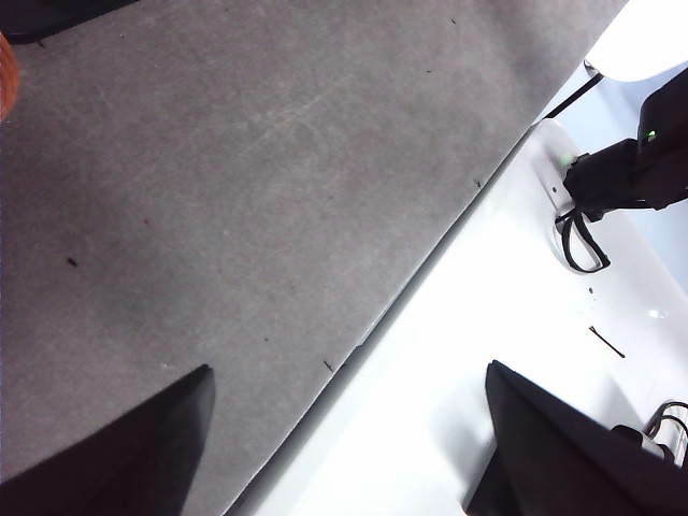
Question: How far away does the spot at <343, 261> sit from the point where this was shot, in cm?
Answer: approximately 34.1 centimetres

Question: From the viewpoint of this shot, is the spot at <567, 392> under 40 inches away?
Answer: yes

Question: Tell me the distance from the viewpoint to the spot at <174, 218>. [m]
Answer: approximately 0.284 metres

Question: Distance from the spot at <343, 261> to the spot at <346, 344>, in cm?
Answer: approximately 5.7 centimetres

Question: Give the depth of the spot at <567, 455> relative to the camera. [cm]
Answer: approximately 8.3 centimetres

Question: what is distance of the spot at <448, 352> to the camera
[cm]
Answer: approximately 37.2 centimetres

